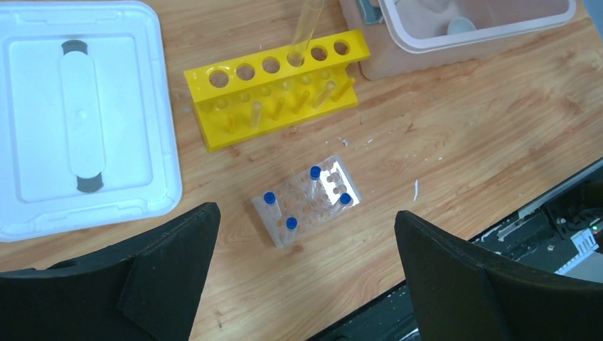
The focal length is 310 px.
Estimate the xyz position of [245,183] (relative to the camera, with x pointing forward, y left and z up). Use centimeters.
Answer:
(42.8, 8.5, -1.4)

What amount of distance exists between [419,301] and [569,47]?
2.461ft

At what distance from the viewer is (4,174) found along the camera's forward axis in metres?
0.359

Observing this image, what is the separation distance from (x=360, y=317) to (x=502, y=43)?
18.38 inches

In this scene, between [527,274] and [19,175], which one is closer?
[527,274]

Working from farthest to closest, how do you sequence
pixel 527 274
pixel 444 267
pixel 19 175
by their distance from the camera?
pixel 19 175
pixel 444 267
pixel 527 274

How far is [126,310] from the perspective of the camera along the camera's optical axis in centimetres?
7.6

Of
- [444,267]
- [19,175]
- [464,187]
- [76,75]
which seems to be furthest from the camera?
[464,187]

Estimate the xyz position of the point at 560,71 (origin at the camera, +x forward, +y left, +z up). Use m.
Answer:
(0.591, -0.495, 0.200)

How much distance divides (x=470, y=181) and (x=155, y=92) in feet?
1.646

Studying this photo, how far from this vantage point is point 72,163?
379 mm

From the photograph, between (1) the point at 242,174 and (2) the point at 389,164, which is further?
(2) the point at 389,164

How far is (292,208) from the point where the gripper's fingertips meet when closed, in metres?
0.280

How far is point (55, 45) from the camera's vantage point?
0.395 m

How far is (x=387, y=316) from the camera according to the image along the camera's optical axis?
44.5cm

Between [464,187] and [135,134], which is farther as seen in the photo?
[464,187]

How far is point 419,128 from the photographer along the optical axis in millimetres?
502

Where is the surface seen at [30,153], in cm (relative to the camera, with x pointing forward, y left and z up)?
(37.2, 33.8, 2.4)

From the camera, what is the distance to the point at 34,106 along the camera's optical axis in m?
0.380

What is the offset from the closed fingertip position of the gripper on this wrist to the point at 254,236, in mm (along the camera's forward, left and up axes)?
(271, 71, -67)

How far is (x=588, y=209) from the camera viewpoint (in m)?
0.532

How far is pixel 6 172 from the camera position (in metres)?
0.360

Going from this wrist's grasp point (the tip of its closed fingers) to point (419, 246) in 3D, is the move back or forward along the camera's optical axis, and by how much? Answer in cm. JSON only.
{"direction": "back", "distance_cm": 3.3}

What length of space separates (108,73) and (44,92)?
0.078m

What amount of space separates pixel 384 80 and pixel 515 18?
22.5cm

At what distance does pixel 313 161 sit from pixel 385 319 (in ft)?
0.826

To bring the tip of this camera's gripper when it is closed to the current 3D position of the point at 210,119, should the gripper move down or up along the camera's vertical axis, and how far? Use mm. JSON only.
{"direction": "up", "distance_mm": 92}
